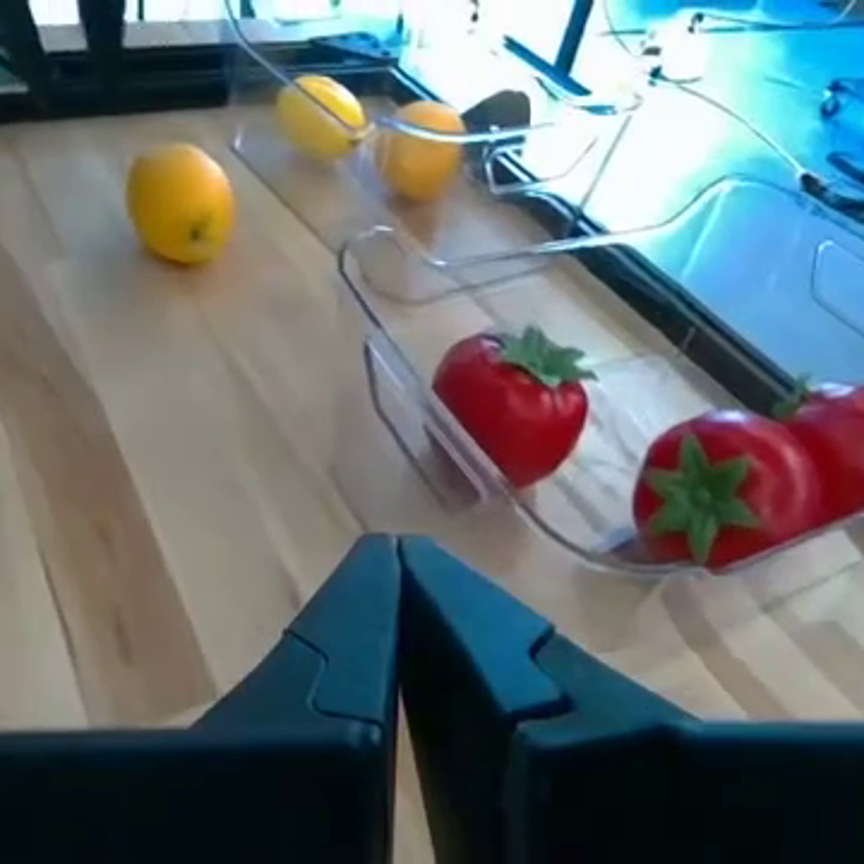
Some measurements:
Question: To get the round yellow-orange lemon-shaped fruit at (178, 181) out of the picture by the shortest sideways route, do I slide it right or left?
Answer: left

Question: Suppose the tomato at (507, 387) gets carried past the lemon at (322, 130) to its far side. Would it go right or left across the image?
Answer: left

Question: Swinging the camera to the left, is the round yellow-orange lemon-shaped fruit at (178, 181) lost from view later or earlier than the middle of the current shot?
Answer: later

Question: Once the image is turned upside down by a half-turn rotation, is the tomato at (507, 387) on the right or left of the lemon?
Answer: left

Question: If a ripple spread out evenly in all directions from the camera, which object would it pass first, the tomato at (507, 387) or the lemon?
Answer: the tomato

